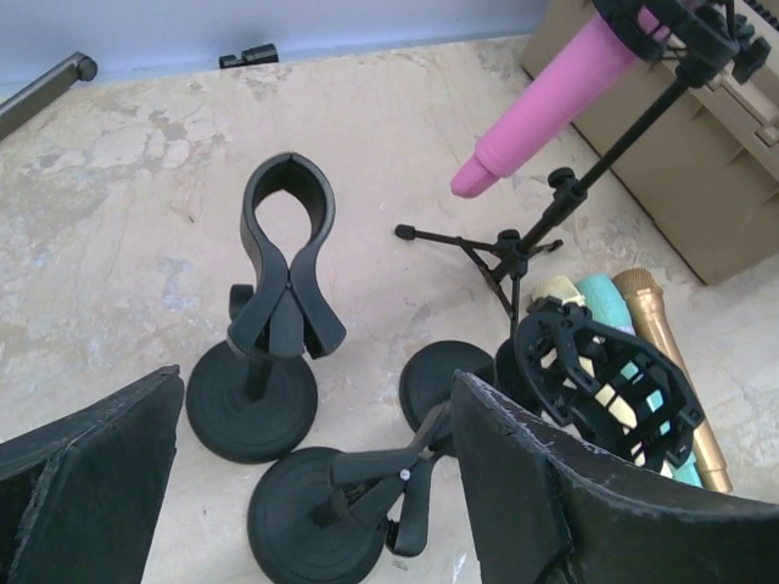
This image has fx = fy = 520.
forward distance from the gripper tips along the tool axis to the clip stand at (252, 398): 14.4 centimeters
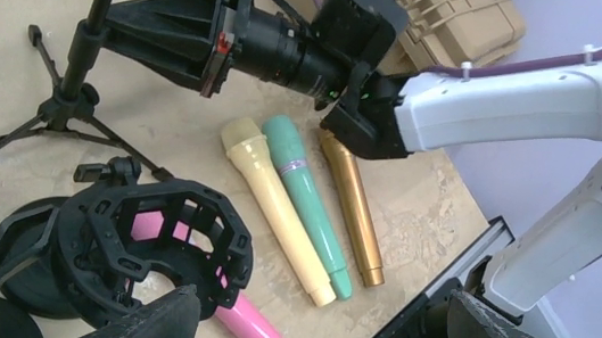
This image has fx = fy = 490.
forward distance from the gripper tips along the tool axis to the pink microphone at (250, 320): 16.4 centimeters
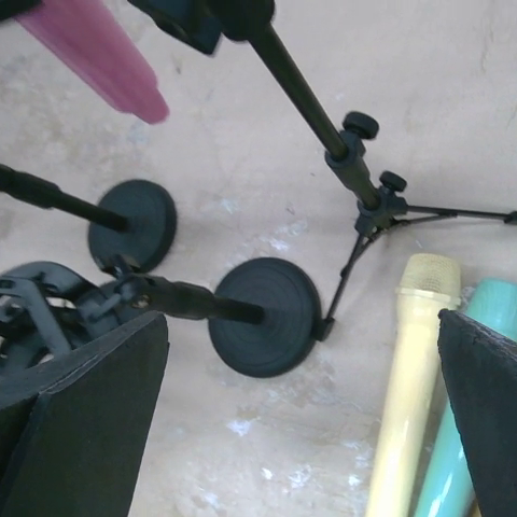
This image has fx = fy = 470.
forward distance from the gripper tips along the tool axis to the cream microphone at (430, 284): 14.2 centimeters
